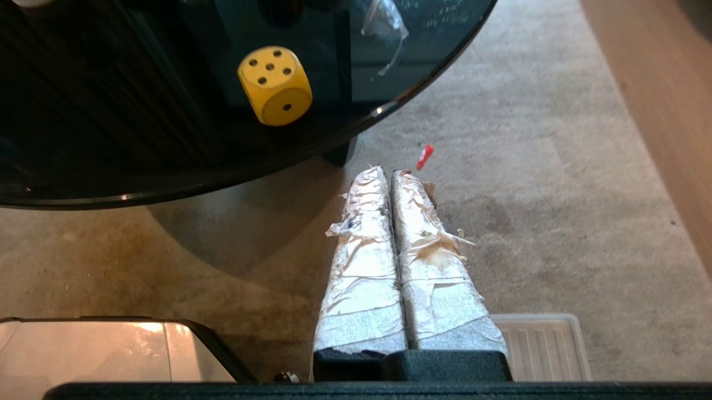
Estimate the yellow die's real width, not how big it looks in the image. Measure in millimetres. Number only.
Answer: 53
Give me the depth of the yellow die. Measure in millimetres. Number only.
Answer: 292
